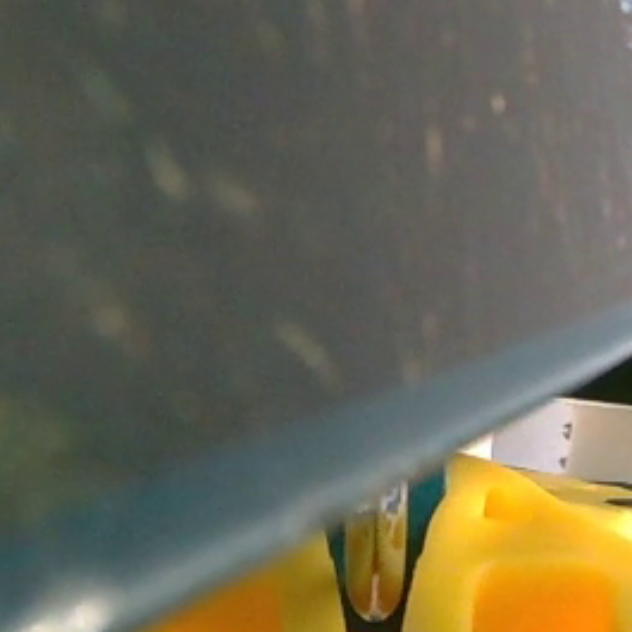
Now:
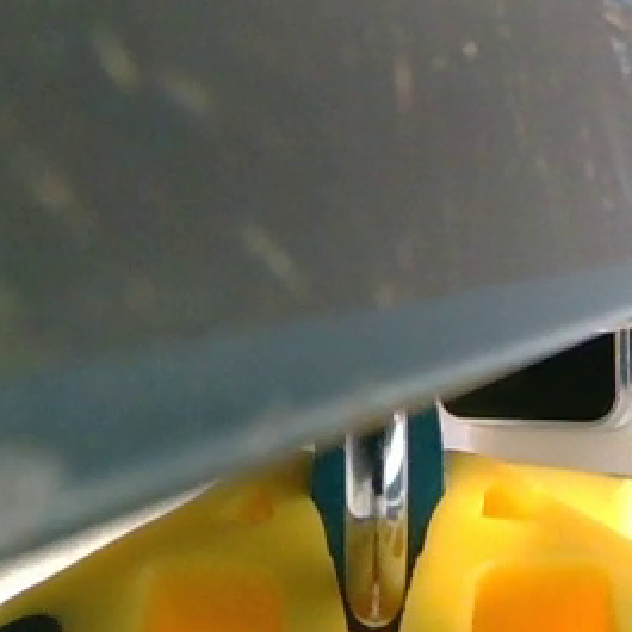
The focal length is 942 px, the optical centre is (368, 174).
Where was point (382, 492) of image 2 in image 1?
moved
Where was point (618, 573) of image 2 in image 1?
on the gripper
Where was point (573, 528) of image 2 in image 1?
on the gripper
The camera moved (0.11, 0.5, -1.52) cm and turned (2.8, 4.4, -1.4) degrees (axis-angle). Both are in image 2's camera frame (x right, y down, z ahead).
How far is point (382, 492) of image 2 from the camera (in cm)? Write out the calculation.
Match in image 1: it moved, so can't triangulate
Depth ≈ 7.7 cm
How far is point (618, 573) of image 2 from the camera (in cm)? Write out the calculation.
Match in image 1: it moves with the camera, so can't triangulate
Depth ≈ 7.0 cm
